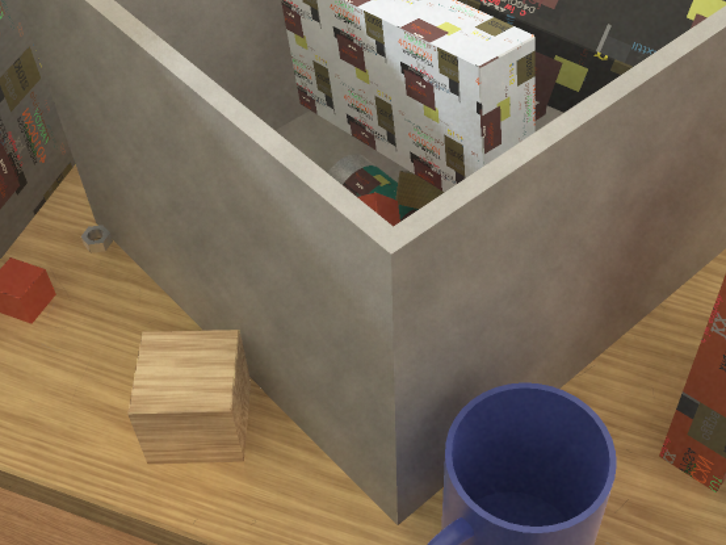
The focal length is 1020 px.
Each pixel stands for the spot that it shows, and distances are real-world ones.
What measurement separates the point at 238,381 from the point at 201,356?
0.024 m

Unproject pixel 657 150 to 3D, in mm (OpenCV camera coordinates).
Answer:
(143, -60, 491)

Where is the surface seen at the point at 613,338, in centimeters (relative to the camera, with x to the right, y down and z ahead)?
(15.2, 4.0, 61.3)

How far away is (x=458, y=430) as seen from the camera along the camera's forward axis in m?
0.468

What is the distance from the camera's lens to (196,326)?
2.099 ft

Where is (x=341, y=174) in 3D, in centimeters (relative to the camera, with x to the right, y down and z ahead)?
(-1.3, -6.3, 66.0)

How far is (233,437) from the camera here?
55.6 cm

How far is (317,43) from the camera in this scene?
1.984 feet

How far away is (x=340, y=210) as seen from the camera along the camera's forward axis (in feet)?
1.294

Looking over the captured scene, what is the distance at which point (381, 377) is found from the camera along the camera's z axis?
45.2 centimetres

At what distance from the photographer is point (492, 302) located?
1.524 ft

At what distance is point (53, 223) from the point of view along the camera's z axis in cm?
70.0

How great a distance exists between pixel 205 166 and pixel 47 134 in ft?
0.842

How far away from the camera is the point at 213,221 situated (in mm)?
514
